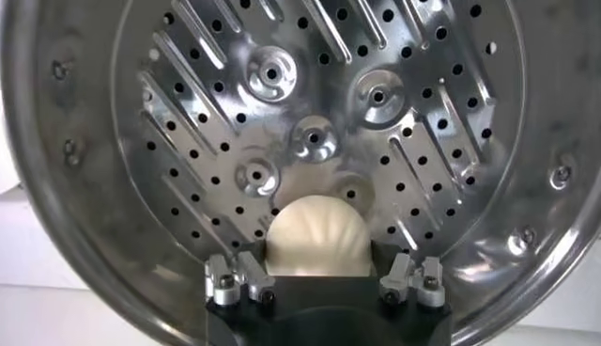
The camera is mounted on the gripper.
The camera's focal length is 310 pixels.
depth at the spot at pixel (454, 121):
21 cm
camera depth of the spot at pixel (96, 110):
19 cm
the spot at pixel (277, 21) ↔ the spot at pixel (96, 110) distance:
13 cm
depth reading for the spot at pixel (95, 67):
18 cm
depth reading for the spot at pixel (547, 142):
18 cm
the spot at pixel (330, 142) range from camera:
22 cm
estimated depth of the spot at pixel (277, 21):
19 cm
range to the spot at pixel (225, 129):
21 cm
